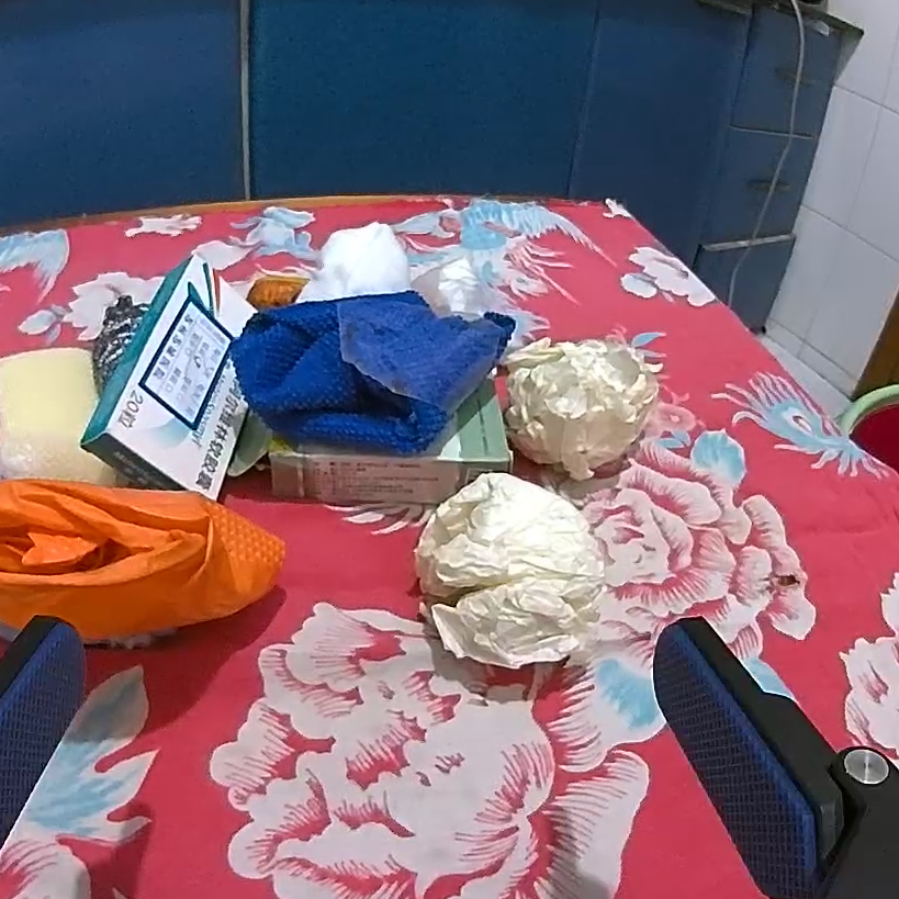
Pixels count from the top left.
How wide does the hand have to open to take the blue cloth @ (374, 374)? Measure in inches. 2.1 inches
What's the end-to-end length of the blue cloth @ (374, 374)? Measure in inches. 3.4 inches
